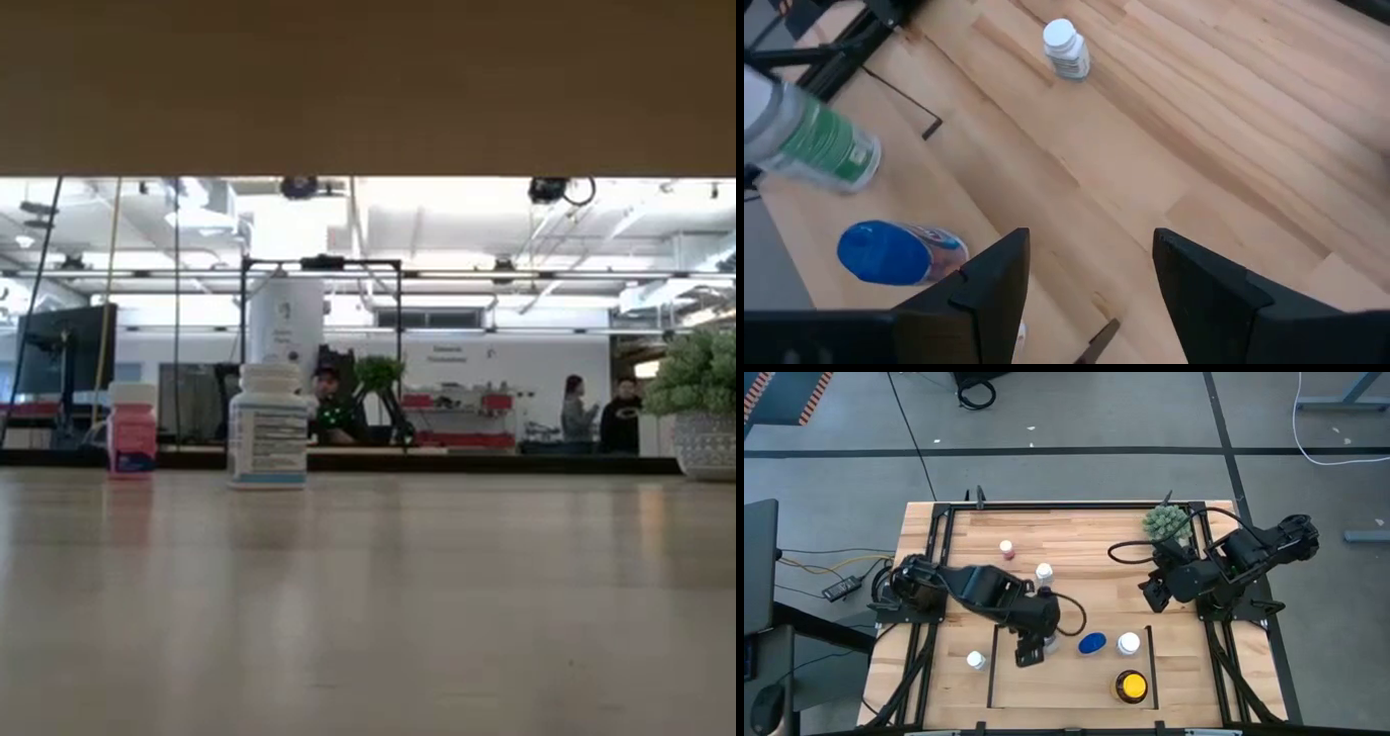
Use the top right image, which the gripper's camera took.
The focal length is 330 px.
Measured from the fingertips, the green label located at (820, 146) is 250 millimetres away.
